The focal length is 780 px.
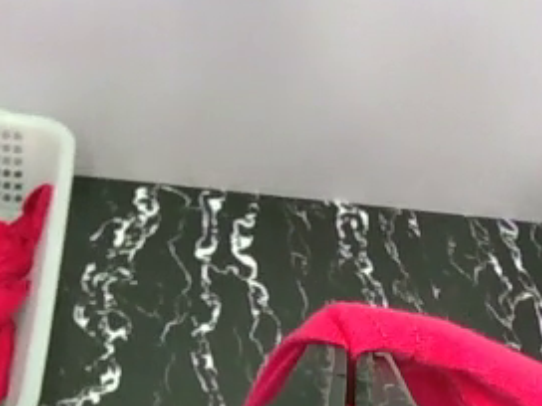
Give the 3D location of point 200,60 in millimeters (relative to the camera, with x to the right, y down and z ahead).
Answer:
(-67, -139, 786)

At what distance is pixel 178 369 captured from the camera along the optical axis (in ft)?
2.400

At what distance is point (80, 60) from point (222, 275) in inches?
9.91

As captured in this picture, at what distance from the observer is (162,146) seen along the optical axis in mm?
863

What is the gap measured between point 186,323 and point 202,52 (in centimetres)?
26.4

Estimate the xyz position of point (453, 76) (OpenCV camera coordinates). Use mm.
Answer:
(194, -134, 818)

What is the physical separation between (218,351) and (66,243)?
0.193 m

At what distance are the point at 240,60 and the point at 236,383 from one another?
31.5 cm

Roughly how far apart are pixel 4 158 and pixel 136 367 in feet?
0.795

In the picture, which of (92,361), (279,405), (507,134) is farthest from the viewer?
(507,134)

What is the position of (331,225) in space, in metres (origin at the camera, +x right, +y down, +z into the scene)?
(0.072, 0.027, 0.910)

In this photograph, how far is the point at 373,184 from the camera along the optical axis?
92.6 cm

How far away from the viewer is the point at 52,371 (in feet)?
2.315

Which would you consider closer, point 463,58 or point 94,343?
point 94,343

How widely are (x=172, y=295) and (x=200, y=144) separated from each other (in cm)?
17.4

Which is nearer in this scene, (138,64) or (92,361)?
(92,361)

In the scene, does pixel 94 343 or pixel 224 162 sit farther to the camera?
pixel 224 162

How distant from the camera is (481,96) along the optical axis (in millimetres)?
839

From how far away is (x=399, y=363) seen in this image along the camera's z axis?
134mm

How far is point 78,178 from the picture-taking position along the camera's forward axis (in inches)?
34.65

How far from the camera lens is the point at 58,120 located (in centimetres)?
82.7

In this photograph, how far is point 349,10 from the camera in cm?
75.3

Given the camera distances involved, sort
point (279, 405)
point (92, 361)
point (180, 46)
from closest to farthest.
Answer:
point (279, 405)
point (92, 361)
point (180, 46)
